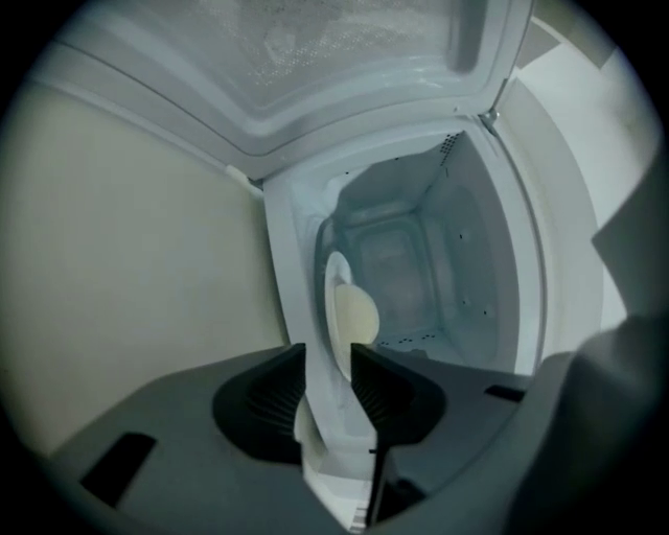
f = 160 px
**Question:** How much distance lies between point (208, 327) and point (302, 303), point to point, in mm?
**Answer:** 77 mm

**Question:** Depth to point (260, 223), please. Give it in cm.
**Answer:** 15.9 cm

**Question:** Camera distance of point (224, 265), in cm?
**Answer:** 11.3 cm

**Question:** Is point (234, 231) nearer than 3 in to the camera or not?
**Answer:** no

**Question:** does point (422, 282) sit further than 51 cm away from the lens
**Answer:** no

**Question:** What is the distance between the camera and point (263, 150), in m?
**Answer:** 0.101 m

